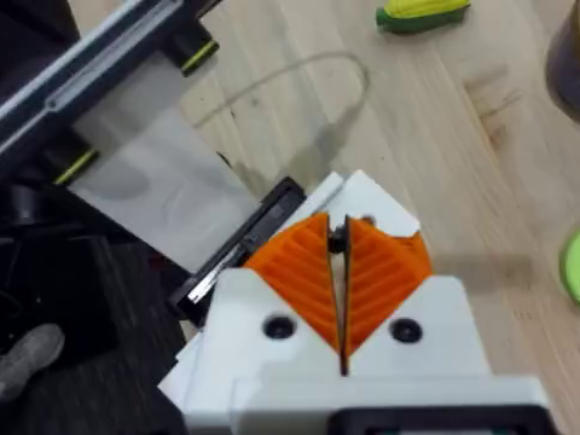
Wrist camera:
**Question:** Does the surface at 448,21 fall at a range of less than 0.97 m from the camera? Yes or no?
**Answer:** yes

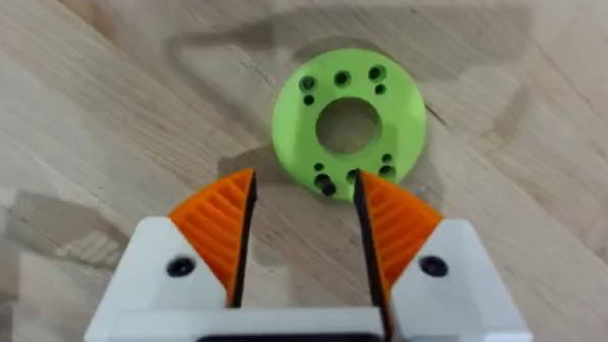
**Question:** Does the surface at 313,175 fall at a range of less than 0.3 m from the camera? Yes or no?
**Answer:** yes

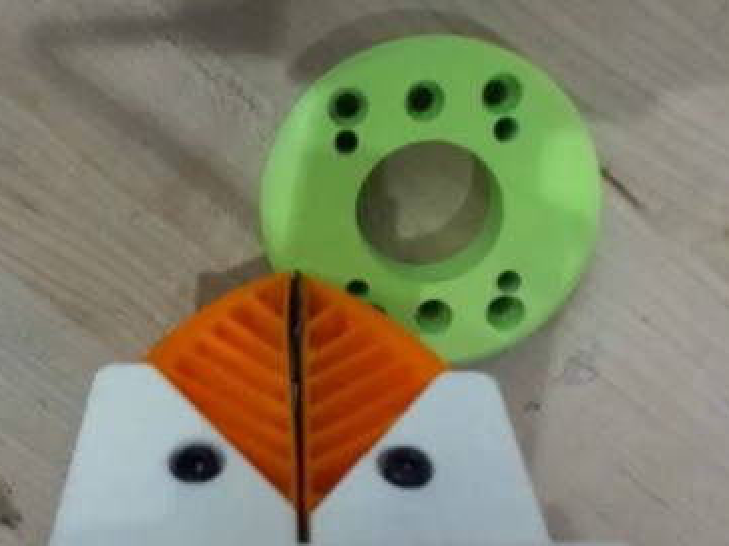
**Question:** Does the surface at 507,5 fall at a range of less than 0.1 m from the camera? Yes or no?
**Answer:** no

